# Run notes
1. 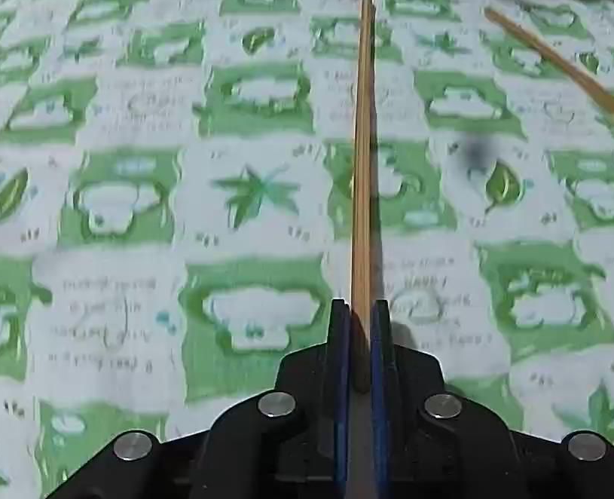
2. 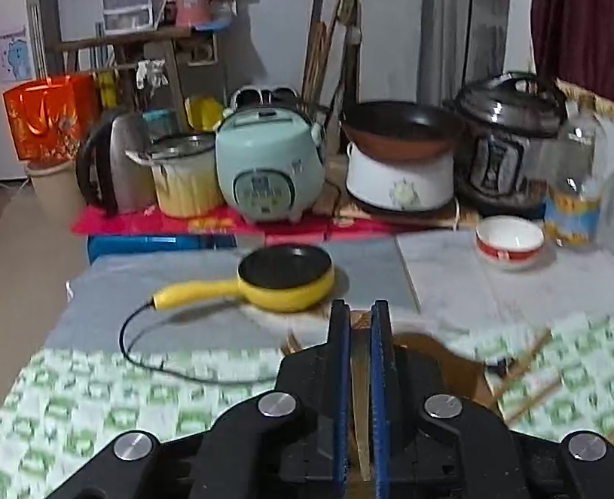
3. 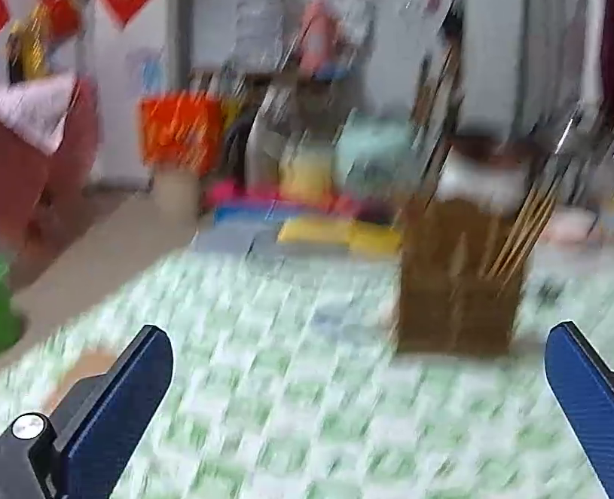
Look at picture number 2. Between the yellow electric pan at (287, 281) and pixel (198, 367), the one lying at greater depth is the yellow electric pan at (287, 281).
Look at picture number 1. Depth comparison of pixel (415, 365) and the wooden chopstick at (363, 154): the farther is the wooden chopstick at (363, 154).
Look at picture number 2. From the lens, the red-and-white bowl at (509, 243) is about 0.723m away.
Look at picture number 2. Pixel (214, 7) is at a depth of 1.871m.
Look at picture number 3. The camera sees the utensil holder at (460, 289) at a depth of 0.491m.
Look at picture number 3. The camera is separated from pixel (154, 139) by 2.163m.
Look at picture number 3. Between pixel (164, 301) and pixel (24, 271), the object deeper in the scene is pixel (24, 271).
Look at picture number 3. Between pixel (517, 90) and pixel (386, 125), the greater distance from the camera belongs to pixel (517, 90).
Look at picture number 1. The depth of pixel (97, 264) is 0.139m.
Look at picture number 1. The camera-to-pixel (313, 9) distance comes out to 0.227m.
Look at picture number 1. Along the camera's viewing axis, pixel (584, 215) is 0.157m out.
